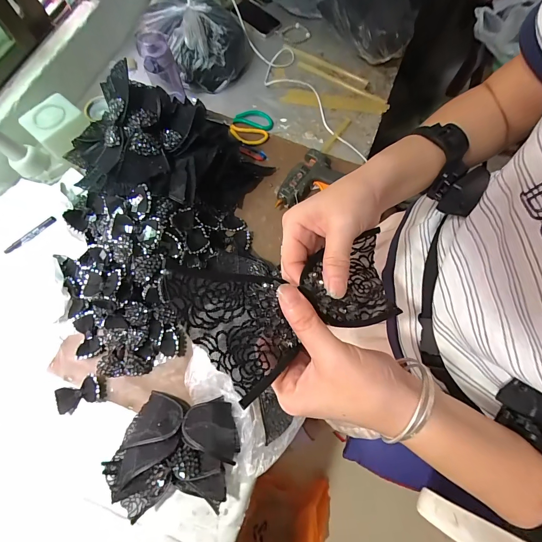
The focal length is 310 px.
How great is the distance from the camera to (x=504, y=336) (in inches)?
10.36

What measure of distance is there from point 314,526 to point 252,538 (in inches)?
8.64

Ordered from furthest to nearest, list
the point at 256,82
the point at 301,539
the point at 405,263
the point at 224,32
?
the point at 301,539
the point at 256,82
the point at 224,32
the point at 405,263

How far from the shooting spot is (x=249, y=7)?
891mm

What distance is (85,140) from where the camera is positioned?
700mm

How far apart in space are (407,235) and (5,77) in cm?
94.3

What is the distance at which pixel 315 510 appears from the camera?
1.156 meters

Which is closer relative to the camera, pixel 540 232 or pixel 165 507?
pixel 540 232

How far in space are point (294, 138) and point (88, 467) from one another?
2.692 ft

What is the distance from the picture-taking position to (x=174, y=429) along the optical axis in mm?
570

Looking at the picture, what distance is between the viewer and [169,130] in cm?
58.9

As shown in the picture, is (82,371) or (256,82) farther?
(256,82)

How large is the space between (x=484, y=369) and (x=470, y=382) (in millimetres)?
19

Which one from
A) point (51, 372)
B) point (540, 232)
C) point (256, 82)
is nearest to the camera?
point (540, 232)

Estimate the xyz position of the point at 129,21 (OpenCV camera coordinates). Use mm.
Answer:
(-429, -758, 863)

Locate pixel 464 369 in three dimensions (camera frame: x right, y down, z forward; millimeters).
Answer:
(192, 96, 322)

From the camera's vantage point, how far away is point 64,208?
2.136 feet

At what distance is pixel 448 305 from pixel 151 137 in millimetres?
567

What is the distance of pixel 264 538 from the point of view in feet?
3.566

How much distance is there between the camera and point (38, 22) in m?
0.700

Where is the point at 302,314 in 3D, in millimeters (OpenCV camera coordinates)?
(22, 30, 224)

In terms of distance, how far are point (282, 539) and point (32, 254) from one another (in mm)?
1162
